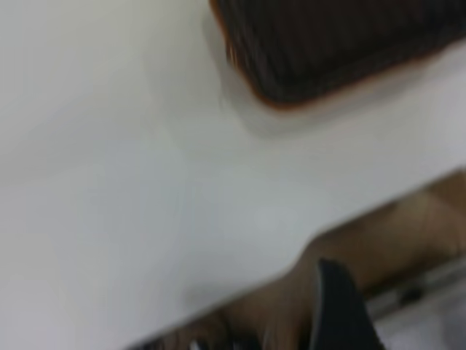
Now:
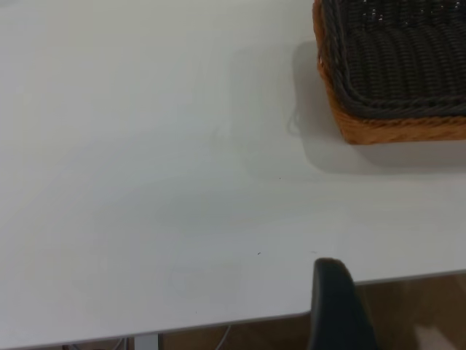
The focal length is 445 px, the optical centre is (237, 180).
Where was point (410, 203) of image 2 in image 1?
[352, 149]
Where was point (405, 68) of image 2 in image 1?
[316, 14]
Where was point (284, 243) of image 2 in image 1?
[253, 225]
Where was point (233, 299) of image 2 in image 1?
[225, 290]
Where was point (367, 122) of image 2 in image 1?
[293, 102]
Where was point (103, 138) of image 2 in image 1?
[53, 182]
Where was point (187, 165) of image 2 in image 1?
[142, 182]
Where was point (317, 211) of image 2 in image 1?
[273, 185]
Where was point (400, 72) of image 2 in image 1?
[312, 21]
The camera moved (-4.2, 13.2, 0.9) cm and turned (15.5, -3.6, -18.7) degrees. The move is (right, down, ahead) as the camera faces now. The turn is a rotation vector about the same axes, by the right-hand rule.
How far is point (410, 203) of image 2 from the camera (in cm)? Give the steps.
Same point in image 1: (352, 149)
Lens distortion: small
Corrected for the turn = (352, 149) rotated by (-15.5, 3.6, 18.7) degrees = (370, 315)
Shift in y = 315 - 203 = 112 px
Pixels from centre = 315 - 180 = 135 px
Depth = (focal length × move down - pixels from centre × move ahead) / shift = (445 × 13.2 - 135 × 0.9) / 112 = (5874 - 121.5) / 112 = 5752.5 / 112 = 51.4 cm
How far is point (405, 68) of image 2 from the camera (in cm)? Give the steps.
Same point in image 1: (316, 14)
Lens distortion: small
Corrected for the turn = (316, 14) rotated by (-15.5, 3.6, 18.7) degrees = (368, 174)
Shift in y = 174 - 68 = 106 px
Pixels from centre = 174 - 180 = -6 px
Depth = (focal length × move down - pixels from centre × move ahead) / shift = (445 × 13.2 - (-6) × 0.9) / 106 = (5874 - (-5.4)) / 106 = 5879.4 / 106 = 55.5 cm
